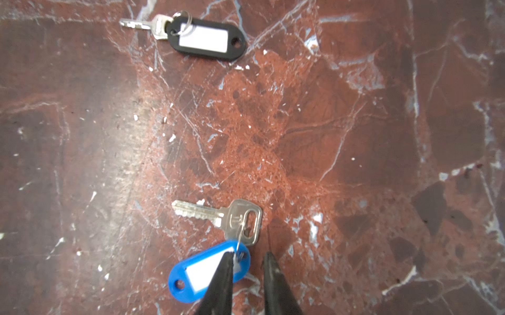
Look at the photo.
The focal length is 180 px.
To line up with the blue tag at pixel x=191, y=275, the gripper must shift left.
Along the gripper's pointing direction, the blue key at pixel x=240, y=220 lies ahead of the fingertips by 0.7 in.
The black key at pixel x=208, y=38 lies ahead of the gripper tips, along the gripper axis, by 2.8 in.
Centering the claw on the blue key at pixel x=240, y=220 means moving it 0.1 in to the left and 0.3 in up.
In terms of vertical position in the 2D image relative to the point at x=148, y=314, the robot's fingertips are further up.
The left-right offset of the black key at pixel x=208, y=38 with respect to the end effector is 0.9 in to the left.
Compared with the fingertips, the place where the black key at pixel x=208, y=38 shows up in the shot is higher.
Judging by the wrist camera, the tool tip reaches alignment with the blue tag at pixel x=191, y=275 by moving down.
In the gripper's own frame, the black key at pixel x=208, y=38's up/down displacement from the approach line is 4.0 in up.
